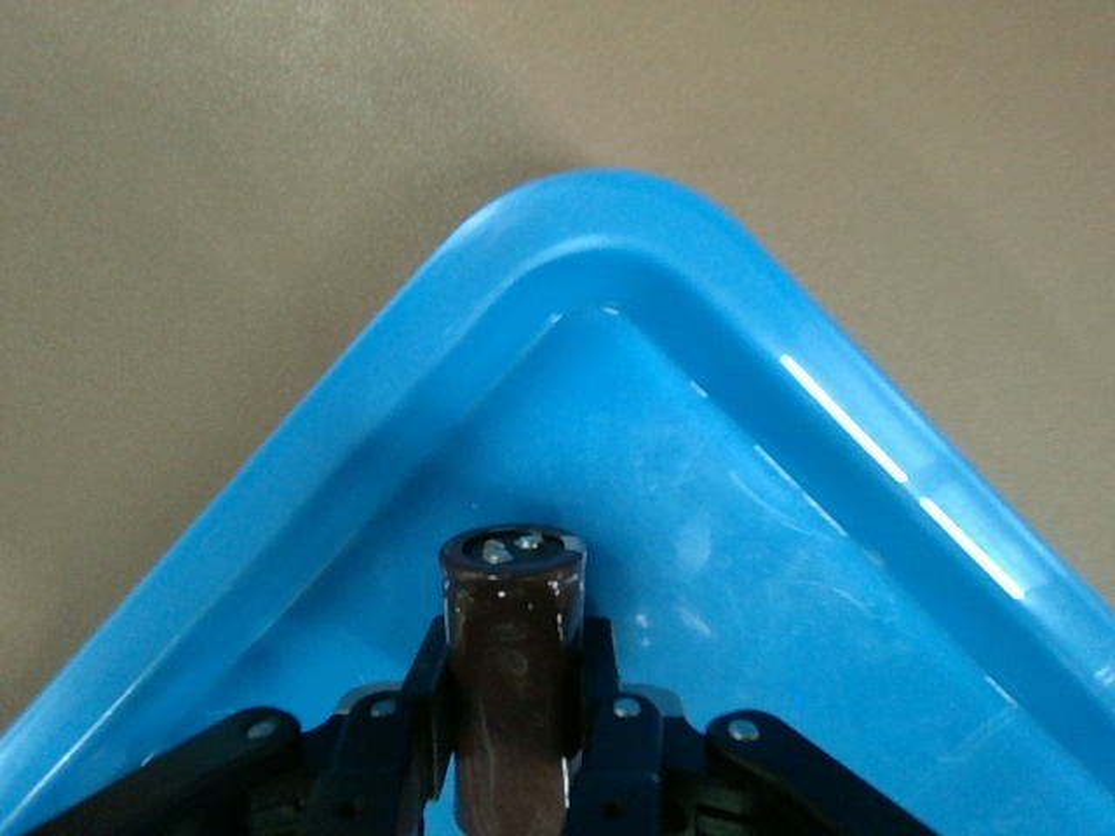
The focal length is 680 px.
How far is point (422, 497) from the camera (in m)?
0.15
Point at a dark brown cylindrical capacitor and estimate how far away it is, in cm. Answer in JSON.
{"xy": [513, 575], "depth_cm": 12.8}
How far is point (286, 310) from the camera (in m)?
0.15
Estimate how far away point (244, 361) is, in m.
0.15
